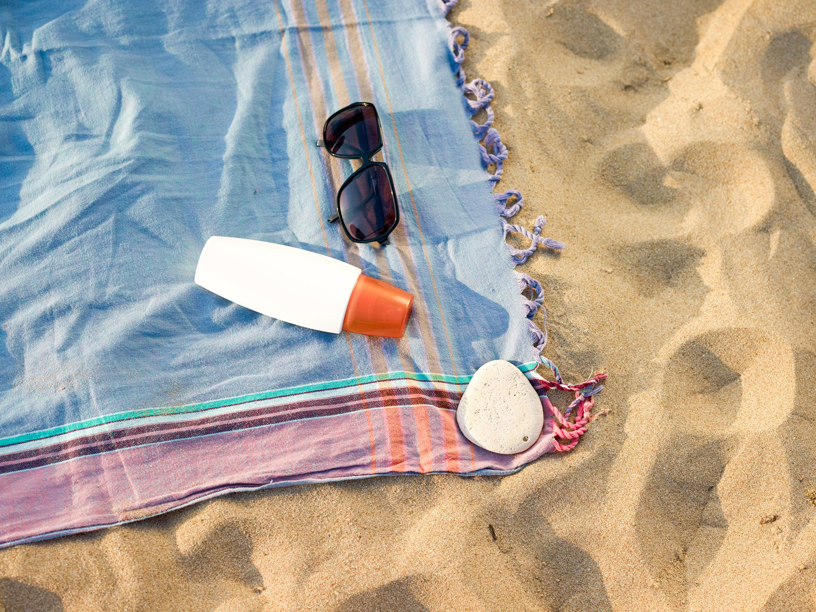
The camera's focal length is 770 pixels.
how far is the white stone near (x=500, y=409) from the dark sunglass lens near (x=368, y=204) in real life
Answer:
23.2 cm
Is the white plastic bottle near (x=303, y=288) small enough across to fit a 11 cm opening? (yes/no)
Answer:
yes
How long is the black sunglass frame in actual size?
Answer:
13.6 cm
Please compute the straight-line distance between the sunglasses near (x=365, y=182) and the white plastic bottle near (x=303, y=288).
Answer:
12.7 cm
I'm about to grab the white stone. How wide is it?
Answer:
7.7 cm
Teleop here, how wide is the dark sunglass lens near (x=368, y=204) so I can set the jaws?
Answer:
7.1 cm
